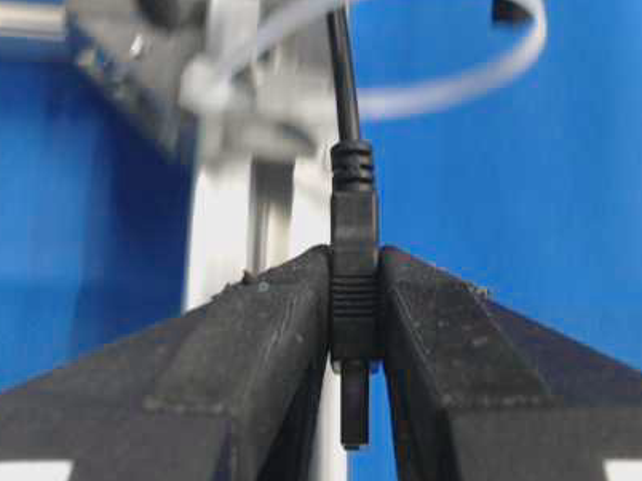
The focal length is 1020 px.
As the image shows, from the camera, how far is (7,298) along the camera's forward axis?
20.9cm

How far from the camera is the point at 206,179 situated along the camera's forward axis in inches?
7.68

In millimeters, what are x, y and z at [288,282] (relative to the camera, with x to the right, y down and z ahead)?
(-4, 5, 129)

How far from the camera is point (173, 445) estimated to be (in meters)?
0.072

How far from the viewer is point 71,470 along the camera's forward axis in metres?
0.070

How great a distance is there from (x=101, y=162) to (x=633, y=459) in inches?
6.85

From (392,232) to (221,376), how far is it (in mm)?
143

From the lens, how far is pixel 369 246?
6.08 inches

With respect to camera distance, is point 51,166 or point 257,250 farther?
point 51,166

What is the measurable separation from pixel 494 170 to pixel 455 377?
158 millimetres

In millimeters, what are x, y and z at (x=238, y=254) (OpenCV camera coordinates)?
(-15, 3, 191)

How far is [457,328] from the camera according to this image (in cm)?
10.3

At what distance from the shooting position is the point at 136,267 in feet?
0.705

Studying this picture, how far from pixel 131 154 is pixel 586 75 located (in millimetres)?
115

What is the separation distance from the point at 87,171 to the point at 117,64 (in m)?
0.027

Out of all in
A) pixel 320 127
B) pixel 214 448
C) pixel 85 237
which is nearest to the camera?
pixel 214 448

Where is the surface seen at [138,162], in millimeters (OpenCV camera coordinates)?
(-41, -17, 227)

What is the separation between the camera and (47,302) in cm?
20.9

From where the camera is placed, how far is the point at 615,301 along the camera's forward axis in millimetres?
227

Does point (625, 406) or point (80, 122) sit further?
point (80, 122)

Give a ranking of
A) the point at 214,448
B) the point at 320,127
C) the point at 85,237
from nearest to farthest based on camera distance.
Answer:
the point at 214,448
the point at 320,127
the point at 85,237

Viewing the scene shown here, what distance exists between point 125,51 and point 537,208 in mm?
99

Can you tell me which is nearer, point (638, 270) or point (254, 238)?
point (254, 238)
